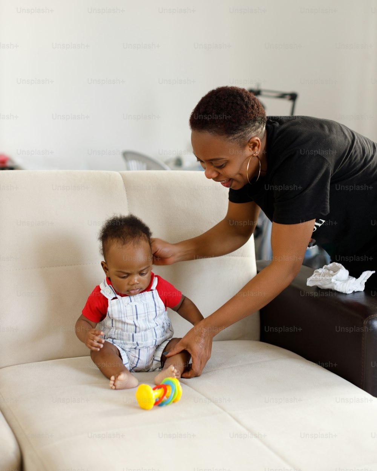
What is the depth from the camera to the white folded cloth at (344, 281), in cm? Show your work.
Edges: (308, 277), (364, 289)
Real size across the line of sight: about 17.0 cm
Size in pixels = sqrt((364 - 308)^2 + (289 - 277)^2) = 57 px
Focal length: about 500 px
Distance = focal length * real size / size in pixels = 500 * 17.0 / 57 = 149.1 cm
